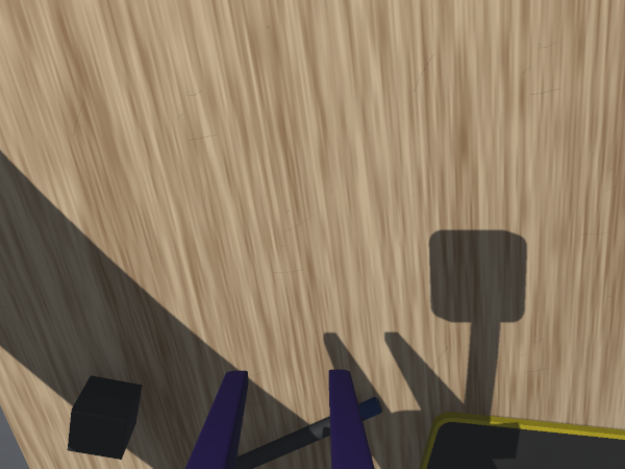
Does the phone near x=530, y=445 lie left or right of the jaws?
right

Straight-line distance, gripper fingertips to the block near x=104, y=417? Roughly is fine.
0.17 metres

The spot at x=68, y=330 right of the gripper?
no

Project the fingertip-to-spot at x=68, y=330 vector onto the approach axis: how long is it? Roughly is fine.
0.12 metres

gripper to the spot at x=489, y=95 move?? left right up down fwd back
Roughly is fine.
right by 0.09 metres; up by 0.07 metres; forward by 0.12 metres

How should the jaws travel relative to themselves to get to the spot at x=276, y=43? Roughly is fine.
left by 0.01 metres; up by 0.10 metres; forward by 0.12 metres

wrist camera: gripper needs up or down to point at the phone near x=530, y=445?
down

